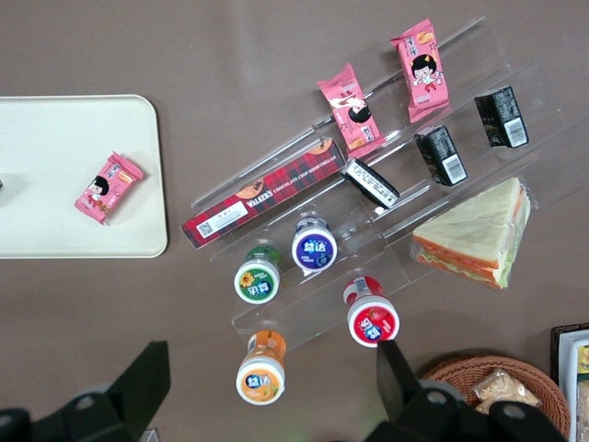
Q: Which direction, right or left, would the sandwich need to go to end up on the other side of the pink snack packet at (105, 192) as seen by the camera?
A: Left
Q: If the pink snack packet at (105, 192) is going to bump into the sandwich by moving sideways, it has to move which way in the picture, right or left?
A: Right
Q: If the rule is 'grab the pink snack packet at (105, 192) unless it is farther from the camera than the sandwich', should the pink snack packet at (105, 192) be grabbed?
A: No
